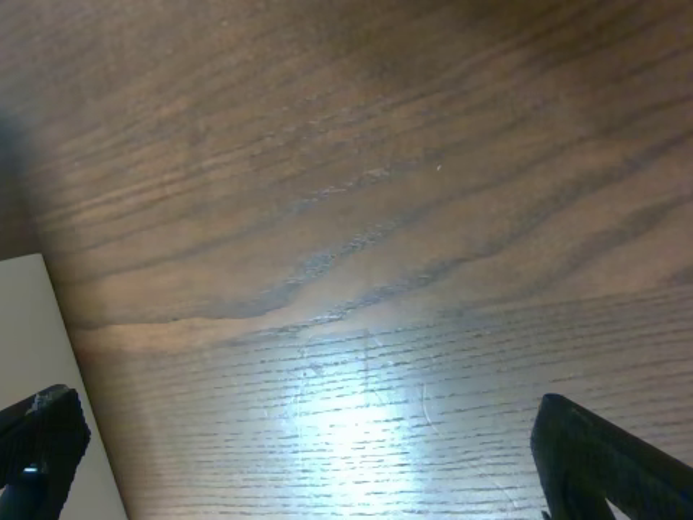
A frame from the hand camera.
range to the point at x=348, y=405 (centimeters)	21.8
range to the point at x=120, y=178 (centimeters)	22.4
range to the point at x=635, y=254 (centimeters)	18.0
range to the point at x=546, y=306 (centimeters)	19.0
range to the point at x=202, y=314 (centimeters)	22.7
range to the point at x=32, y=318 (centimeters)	23.1
